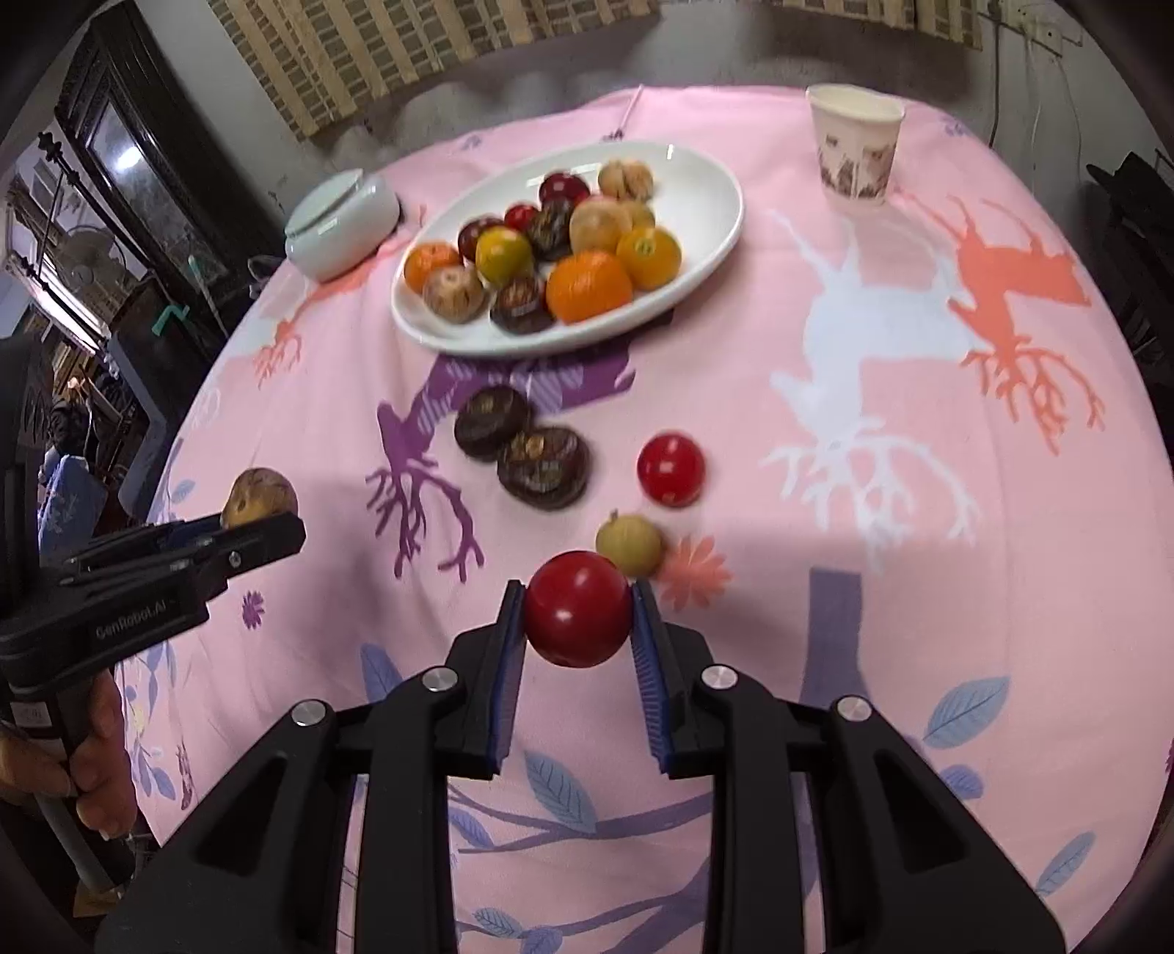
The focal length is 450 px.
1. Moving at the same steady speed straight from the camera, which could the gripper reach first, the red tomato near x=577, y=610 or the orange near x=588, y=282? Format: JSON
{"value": "the red tomato"}
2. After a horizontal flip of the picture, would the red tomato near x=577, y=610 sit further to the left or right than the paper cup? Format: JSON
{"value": "right"}
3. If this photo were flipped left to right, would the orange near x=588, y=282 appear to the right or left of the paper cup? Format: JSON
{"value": "right"}
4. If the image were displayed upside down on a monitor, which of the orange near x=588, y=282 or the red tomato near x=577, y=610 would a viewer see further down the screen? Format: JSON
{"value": "the orange"}
